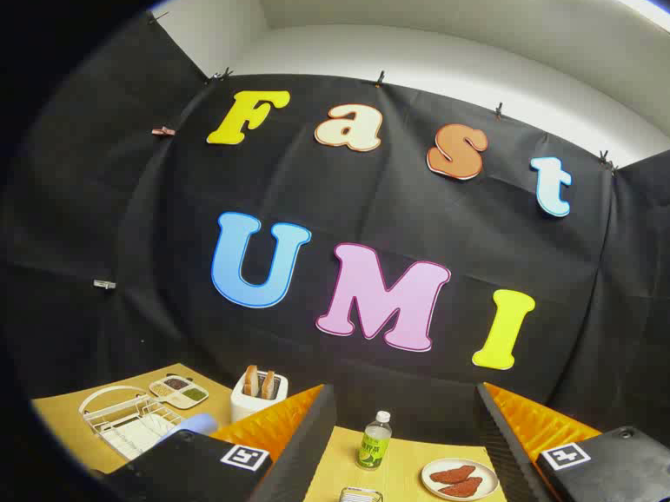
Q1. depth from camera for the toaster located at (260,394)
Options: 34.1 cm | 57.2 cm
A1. 57.2 cm

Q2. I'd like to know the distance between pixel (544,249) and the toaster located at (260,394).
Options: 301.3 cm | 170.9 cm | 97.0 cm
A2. 97.0 cm

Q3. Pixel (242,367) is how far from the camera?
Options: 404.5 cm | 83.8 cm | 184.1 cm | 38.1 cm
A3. 83.8 cm

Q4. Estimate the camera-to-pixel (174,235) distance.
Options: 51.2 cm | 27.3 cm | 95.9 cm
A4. 95.9 cm

